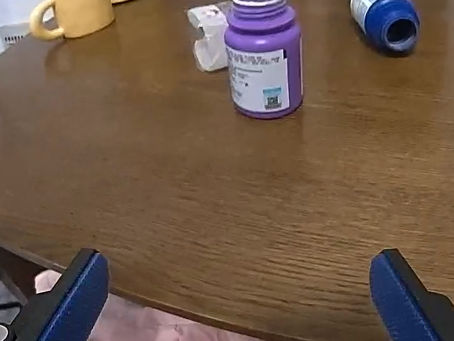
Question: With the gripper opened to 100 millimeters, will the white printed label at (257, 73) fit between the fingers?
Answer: Yes

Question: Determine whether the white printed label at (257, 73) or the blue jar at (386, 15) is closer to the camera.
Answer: The white printed label

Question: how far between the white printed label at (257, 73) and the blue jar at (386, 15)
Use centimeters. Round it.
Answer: Roughly 17 centimeters

